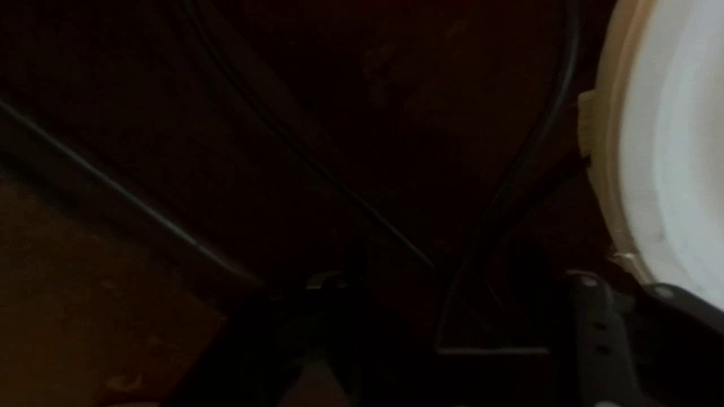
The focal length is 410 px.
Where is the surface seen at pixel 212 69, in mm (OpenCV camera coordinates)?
(-63, -57, 174)

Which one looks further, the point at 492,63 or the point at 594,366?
the point at 492,63

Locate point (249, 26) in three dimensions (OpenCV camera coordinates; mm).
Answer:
(-54, -84, 196)

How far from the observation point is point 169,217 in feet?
0.395

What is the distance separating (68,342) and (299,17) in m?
0.169

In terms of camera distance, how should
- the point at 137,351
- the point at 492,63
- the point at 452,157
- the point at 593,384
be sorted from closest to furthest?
the point at 593,384
the point at 137,351
the point at 492,63
the point at 452,157

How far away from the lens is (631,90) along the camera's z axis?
0.391ft

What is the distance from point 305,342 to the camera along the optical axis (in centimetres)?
11.5

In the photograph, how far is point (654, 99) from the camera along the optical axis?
0.392 ft

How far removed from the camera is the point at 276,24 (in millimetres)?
195

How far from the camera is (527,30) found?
187 millimetres

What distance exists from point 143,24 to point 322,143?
10.0 cm

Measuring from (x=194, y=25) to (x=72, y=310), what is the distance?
121 millimetres

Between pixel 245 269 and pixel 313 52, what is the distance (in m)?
0.119

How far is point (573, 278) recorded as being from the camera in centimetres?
12.6

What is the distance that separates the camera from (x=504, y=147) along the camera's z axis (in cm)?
22.8

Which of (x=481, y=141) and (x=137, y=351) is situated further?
(x=481, y=141)

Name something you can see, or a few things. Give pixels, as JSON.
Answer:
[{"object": "black cable", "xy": [323, 168]}]
